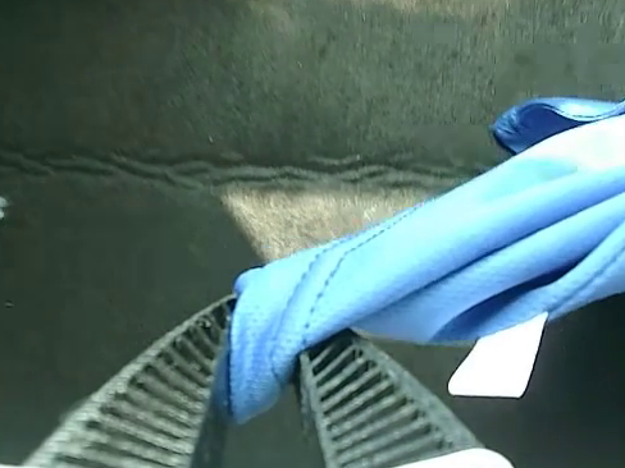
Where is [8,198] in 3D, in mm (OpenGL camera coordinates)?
(-156, 18, -302)

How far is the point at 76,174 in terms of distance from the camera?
0.296 metres

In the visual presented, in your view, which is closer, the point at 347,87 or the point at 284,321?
the point at 284,321

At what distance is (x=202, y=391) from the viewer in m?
0.099

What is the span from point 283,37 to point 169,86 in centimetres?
6.2

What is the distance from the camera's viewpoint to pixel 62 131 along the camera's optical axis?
0.979ft

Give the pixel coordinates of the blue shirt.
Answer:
(498, 253)

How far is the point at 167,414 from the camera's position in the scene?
93 millimetres

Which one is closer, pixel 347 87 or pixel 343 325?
pixel 343 325

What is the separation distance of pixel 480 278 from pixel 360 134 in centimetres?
16.8

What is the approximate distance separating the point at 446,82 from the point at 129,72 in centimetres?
15.7

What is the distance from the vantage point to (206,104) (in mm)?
287

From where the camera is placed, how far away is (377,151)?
0.274 meters

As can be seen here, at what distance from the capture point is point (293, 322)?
11.5cm

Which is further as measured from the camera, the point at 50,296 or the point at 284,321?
the point at 50,296

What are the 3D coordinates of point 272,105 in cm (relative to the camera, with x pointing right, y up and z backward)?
(-2.0, 6.3, -28.2)

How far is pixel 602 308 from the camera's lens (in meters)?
0.253

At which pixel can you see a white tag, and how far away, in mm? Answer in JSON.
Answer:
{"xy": [501, 359], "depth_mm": 258}

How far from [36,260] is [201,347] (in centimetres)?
21.9
